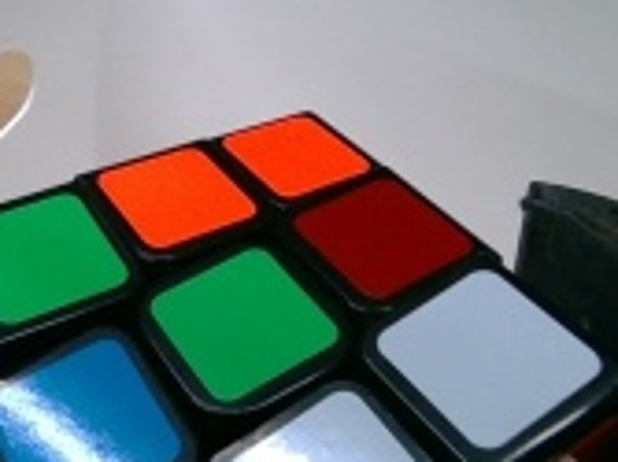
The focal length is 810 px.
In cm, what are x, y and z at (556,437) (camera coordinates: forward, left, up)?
(7.8, -2.2, -1.8)

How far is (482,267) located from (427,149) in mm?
144

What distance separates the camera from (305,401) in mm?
76

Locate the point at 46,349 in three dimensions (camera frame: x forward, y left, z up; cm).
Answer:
(7.8, 2.6, -1.2)

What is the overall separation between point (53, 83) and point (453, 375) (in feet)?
0.613

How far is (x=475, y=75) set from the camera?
20.4cm

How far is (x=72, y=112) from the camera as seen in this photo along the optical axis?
24.7 centimetres

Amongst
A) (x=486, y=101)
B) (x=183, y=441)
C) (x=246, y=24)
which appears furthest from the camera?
(x=246, y=24)

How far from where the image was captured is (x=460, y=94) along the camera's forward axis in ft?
0.690

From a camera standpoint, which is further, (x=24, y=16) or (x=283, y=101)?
(x=283, y=101)

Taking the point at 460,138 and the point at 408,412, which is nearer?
the point at 408,412

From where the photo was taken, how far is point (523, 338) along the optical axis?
8.4cm

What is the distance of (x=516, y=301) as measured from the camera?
8.7 centimetres

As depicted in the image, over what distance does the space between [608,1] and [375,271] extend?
11.4 centimetres

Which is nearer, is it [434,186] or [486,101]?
[486,101]

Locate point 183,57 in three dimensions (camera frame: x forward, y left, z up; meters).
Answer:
(0.248, 0.040, 0.055)

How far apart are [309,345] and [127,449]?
21mm

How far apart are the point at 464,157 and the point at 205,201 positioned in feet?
0.471

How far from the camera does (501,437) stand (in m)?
0.076

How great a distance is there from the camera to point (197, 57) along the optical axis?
247 mm

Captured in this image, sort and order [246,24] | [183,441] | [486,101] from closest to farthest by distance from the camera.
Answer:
[183,441] < [486,101] < [246,24]

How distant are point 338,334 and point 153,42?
7.23 inches

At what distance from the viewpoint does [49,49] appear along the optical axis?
0.224 meters
